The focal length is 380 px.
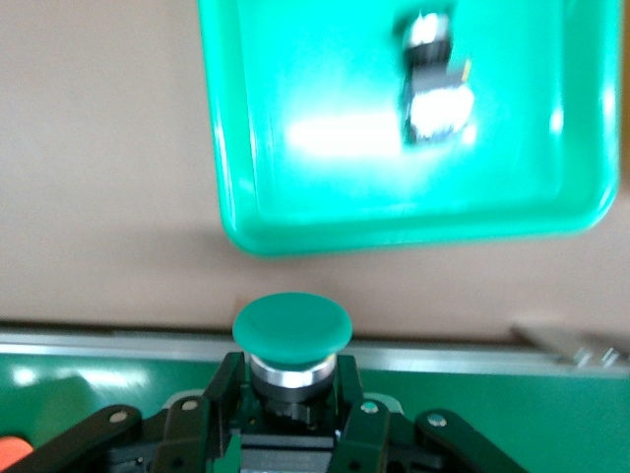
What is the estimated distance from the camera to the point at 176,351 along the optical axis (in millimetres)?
218

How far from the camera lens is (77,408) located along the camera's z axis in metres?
0.218

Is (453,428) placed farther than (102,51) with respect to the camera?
No

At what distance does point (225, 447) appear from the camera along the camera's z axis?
0.418 feet

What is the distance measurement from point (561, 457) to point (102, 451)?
0.763 feet

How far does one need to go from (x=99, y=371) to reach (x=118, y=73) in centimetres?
19.8

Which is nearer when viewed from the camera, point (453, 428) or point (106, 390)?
point (453, 428)

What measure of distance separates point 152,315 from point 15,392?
0.292ft

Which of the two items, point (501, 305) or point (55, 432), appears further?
point (501, 305)

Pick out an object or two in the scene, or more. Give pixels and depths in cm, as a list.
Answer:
- green-capped button (292, 341): 11.8 cm

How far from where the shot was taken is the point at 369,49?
25.6 cm

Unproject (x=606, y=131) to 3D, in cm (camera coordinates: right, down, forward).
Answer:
(18.1, -6.7, 23.6)

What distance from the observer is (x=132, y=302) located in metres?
0.285

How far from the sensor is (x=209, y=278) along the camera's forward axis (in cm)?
28.0

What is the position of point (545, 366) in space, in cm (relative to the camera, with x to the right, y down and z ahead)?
(12.8, 7.2, 21.1)

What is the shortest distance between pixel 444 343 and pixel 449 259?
0.061 metres

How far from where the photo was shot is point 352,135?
0.863 feet

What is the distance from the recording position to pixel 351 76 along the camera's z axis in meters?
0.259
